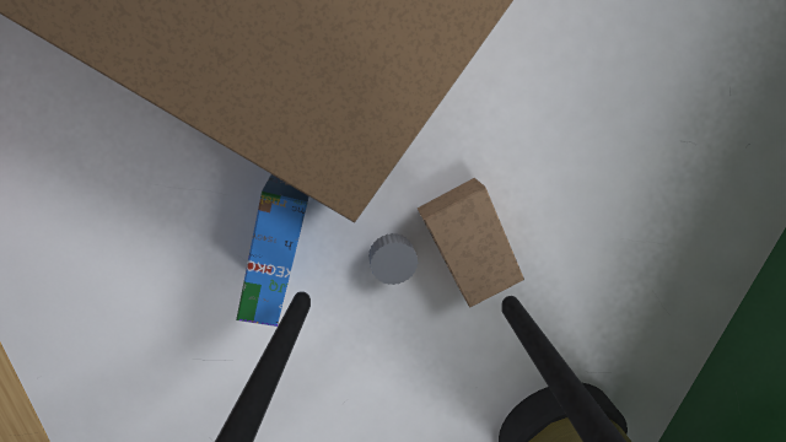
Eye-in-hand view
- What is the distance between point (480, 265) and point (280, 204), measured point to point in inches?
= 4.3
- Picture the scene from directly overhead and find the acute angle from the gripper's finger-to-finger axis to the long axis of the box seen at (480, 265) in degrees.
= 61
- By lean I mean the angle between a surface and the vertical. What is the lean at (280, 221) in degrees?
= 90
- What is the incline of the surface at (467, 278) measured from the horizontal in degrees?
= 0
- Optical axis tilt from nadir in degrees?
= 24
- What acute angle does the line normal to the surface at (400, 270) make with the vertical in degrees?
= 0
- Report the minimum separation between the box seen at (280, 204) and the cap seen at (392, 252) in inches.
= 1.5
